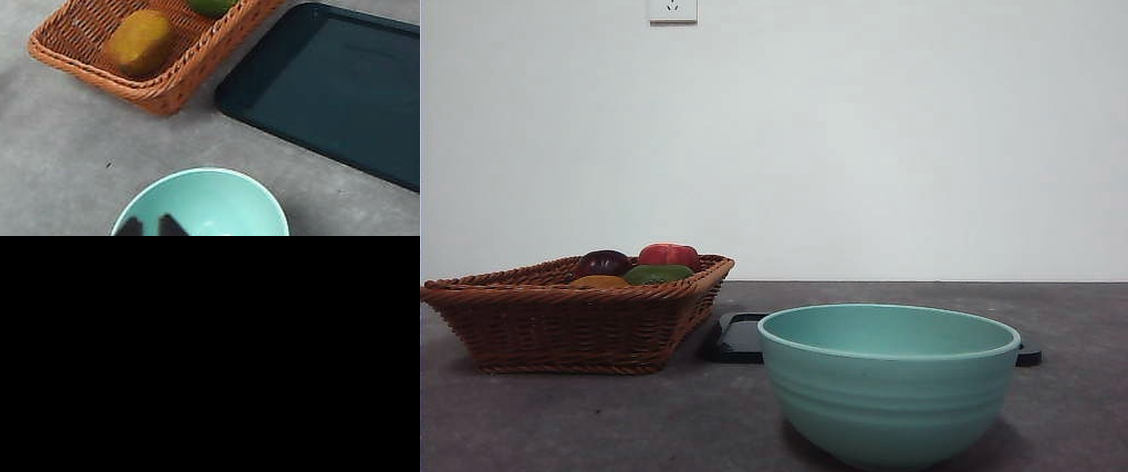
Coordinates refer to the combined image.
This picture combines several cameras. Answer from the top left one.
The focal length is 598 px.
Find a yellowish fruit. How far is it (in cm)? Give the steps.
Position in the image: (140, 42)
Edge pixels: (119, 25), (164, 60)
Apparent size = sqrt((164 - 119)^2 + (60 - 25)^2) = 57 px
Physical size ≈ 5.6 cm
Distance = focal length * physical size / apparent size = 598 * 5.6 / 57 = 58.8 cm
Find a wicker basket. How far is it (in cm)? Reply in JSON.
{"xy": [93, 20], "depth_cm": 64.6}
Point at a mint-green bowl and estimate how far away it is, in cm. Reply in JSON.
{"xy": [263, 205], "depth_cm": 39.6}
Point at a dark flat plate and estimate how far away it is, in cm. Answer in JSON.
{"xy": [403, 101], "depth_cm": 48.7}
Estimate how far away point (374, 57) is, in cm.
53.1
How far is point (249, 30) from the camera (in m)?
0.594
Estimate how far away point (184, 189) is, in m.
0.428
